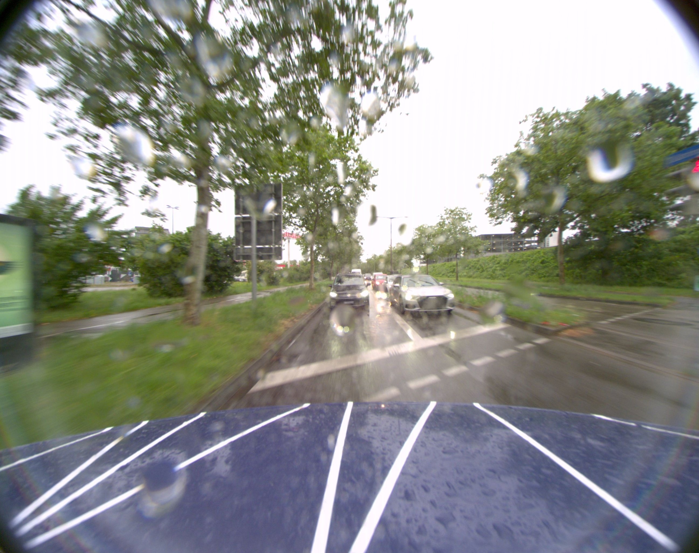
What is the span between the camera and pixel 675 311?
1076 cm

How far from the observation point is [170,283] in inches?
575

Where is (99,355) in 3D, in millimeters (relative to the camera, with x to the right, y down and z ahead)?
(-4005, 1209, 3911)

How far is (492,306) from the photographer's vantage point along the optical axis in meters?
9.63

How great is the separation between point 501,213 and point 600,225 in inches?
264

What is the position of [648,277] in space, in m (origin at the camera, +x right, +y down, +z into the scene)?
(26.57, -0.12, 21.92)

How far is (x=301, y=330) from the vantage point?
7488 mm

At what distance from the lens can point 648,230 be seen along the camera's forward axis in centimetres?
2195

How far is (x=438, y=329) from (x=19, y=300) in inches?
339

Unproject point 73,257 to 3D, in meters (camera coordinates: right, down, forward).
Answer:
(-9.98, -0.79, 8.82)

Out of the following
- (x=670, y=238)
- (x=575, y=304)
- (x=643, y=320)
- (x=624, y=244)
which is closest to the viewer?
(x=643, y=320)

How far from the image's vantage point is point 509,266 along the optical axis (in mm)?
44865

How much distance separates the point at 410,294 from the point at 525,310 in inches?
136

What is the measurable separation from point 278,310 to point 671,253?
35095 millimetres

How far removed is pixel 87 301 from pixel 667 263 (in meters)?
42.0

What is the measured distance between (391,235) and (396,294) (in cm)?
2844

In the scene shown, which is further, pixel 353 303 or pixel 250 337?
pixel 353 303

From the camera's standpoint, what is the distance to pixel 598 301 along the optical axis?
525 inches

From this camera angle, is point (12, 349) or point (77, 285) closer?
point (12, 349)

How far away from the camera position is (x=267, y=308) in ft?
35.1

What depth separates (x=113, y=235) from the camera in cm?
1037

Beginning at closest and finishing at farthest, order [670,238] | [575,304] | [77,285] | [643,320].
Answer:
[643,320]
[77,285]
[575,304]
[670,238]

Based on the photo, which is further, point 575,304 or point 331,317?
point 575,304
